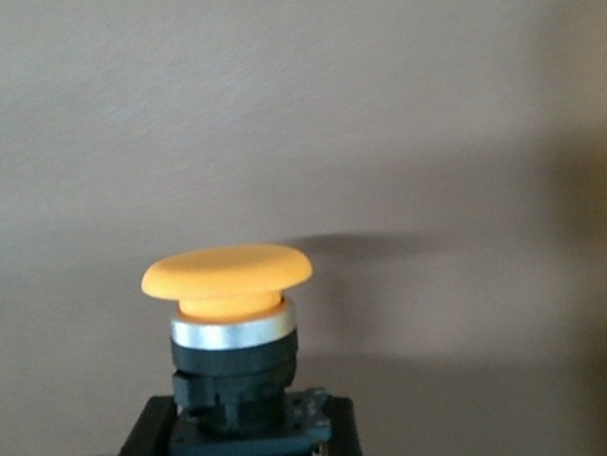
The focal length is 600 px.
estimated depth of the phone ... Phone not visible.
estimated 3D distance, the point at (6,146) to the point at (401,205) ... 5.4 inches.
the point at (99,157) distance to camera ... 7.9 inches.
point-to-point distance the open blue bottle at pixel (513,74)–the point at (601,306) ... No open blue bottle in view.
